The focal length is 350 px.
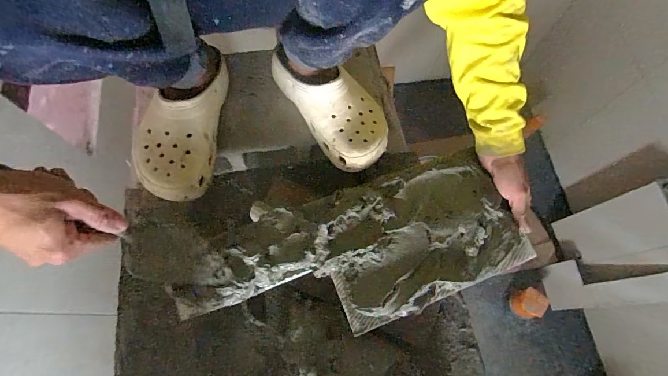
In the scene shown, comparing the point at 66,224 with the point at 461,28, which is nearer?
the point at 66,224

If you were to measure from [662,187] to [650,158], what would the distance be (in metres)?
0.11

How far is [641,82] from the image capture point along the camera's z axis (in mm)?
1247

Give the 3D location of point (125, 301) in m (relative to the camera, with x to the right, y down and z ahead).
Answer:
(-0.318, 0.172, 0.530)

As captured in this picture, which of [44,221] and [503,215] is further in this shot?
[503,215]

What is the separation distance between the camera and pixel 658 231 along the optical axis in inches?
46.07

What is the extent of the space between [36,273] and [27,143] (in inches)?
8.14

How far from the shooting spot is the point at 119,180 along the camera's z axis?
0.78m

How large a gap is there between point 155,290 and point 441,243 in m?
0.44

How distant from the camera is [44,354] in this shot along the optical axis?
541 millimetres

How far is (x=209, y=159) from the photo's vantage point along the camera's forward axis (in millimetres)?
516

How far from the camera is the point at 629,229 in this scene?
50.62 inches

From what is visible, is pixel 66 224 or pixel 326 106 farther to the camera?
pixel 326 106

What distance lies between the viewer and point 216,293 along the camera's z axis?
43.4cm

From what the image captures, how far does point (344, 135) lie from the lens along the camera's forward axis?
0.52m

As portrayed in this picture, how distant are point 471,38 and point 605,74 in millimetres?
1327

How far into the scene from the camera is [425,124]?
1145 mm

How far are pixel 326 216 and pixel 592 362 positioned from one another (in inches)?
62.34

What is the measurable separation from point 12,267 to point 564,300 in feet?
6.06

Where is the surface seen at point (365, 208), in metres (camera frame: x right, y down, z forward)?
(0.044, 0.029, 0.486)

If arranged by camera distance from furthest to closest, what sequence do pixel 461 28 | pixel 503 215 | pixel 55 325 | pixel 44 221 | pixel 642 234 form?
1. pixel 642 234
2. pixel 55 325
3. pixel 503 215
4. pixel 461 28
5. pixel 44 221

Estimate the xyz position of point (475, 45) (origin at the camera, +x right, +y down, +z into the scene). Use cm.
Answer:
(17.7, -17.7, 43.5)

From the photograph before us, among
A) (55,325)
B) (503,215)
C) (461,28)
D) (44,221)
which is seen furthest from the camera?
(55,325)
